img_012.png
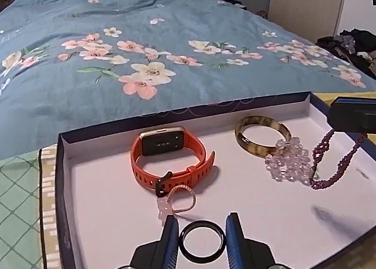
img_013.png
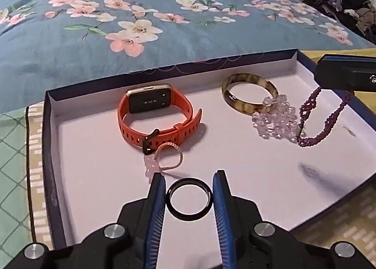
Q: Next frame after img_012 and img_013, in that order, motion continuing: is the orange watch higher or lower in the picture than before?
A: Higher.
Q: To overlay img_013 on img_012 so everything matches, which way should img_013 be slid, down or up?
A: Down.
